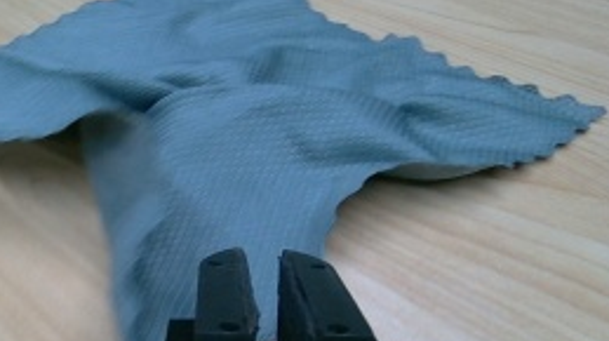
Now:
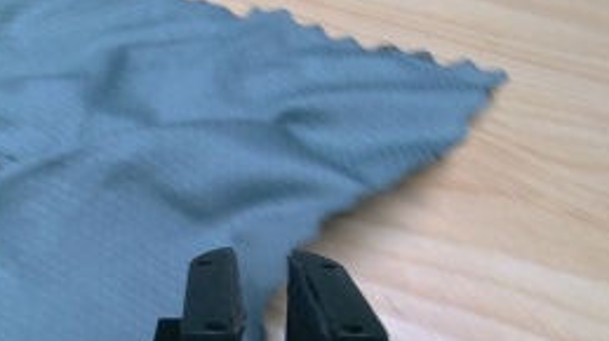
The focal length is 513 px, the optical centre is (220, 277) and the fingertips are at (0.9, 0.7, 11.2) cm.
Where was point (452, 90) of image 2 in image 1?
[548, 118]
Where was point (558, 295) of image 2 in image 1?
out of view
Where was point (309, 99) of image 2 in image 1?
[427, 98]
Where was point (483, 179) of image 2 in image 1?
[574, 181]
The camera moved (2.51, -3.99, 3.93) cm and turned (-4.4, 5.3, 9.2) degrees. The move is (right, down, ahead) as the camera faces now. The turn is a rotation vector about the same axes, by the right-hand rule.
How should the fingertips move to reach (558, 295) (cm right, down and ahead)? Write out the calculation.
Same point in image 1: out of view, so can't triangulate
Depth ≈ 13.7 cm
Right of the camera = (x - centre x) · depth / focal length = (558 - 220) · 13.7 / 513 = 9.0 cm
Down from the camera = (y - centre y) · depth / focal length = (295 - 277) · 13.7 / 513 = 0.5 cm
Offset = (right, down, depth) - fingertips = (9.0, 0.5, 13.7) - (0.9, 0.7, 11.2) = (8.1, -0.2, 2.5) cm
Between the fingers? no
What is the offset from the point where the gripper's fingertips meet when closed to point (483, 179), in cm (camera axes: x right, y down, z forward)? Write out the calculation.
Same point in image 1: (574, 181)
Lens distortion: small
Without the rotation = (574, 181) rotated by (4.4, -5.3, -9.2) degrees = (493, 96)
Shift in y = 96 - 179 = -83 px
Pixels from centre = 96 - 277 = -181 px
Depth = (focal length · move down - pixels from centre · move ahead) / shift = (513 · (-3.99) - (-181) · 3.93) / (-83) = (-2046.87 - (-711.33)) / (-83) = -1335.54 / (-83) = 16.1 cm
Right of the camera = (x - centre x) · depth / focal length = (483 - 220) · 16.1 / 513 = 8.3 cm
Down from the camera = (y - centre y) · depth / focal length = (179 - 277) · 16.1 / 513 = -3.1 cm
Offset = (right, down, depth) - fingertips = (8.3, -3.1, 16.1) - (0.9, 0.7, 11.2) = (7.4, -3.8, 4.9) cm
Between the fingers? no
